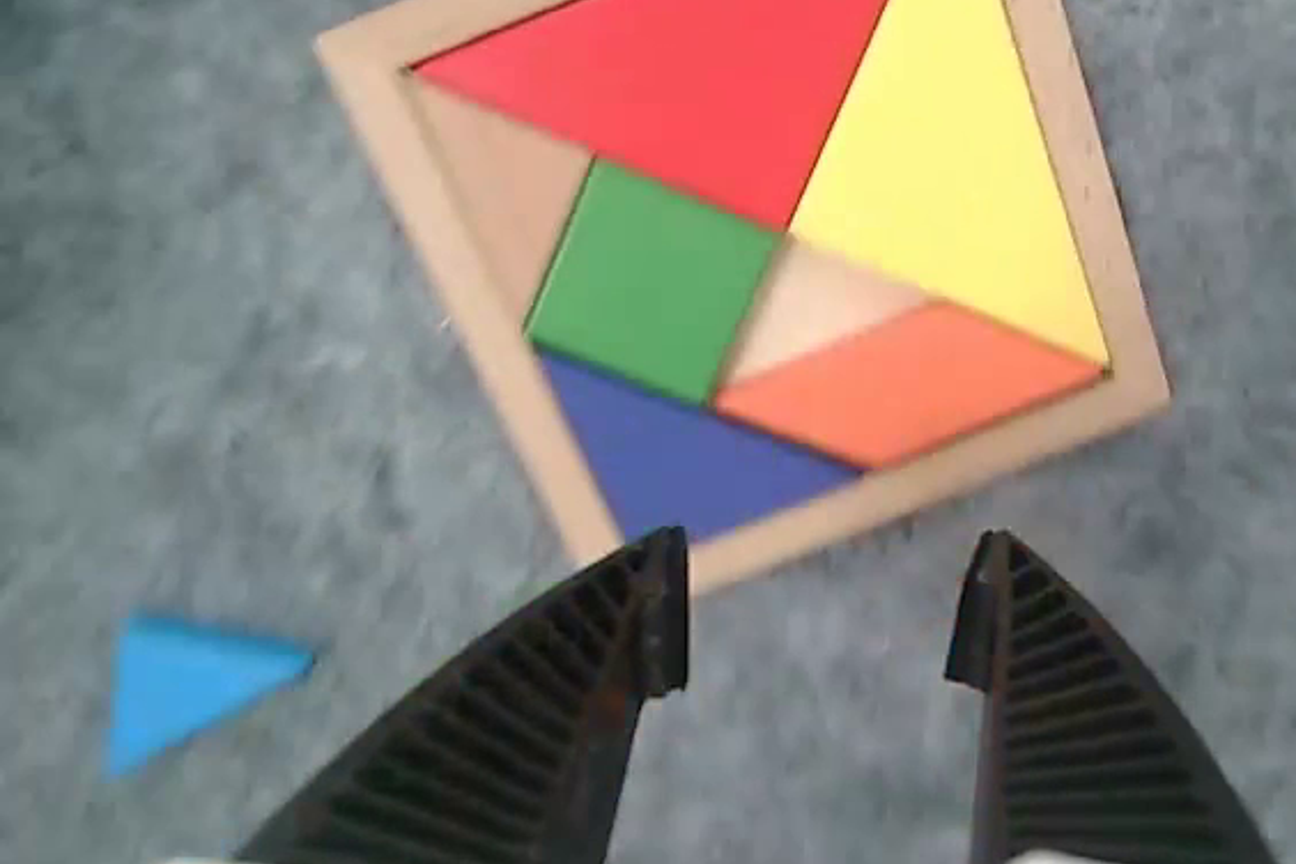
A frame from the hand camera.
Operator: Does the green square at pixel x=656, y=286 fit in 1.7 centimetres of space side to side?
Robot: no
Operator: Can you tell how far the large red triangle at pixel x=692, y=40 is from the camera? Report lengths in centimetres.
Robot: 19
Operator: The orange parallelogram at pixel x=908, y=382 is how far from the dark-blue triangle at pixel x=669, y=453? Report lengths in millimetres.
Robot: 50
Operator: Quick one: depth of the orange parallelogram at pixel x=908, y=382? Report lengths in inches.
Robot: 8
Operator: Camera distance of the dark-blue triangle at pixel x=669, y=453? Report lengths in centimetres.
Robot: 21
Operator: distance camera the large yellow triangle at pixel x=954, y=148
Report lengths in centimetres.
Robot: 20
